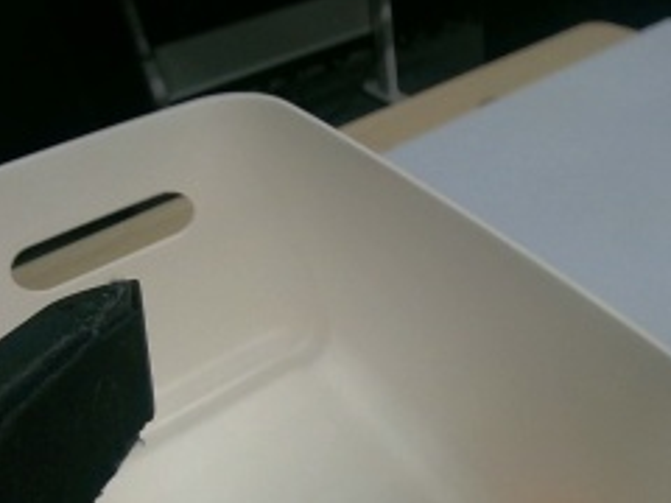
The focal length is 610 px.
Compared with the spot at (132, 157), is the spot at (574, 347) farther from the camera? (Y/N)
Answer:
N
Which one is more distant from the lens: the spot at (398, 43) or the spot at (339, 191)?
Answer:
the spot at (398, 43)
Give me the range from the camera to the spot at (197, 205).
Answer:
approx. 30.7 cm
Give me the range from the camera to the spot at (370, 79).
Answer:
approx. 222.5 cm
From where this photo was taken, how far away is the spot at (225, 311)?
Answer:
approx. 34.1 cm
